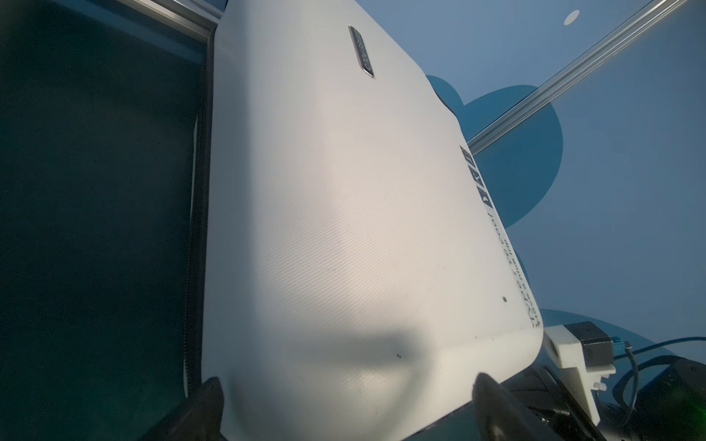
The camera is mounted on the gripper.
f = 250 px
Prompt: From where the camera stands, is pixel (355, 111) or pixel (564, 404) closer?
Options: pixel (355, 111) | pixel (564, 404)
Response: pixel (355, 111)

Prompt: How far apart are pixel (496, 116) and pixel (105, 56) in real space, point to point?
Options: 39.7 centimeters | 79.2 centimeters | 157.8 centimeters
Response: 79.2 centimeters

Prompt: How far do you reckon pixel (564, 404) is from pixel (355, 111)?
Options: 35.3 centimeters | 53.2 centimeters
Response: 35.3 centimeters

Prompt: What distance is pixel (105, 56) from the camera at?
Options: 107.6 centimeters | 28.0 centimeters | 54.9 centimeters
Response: 28.0 centimeters

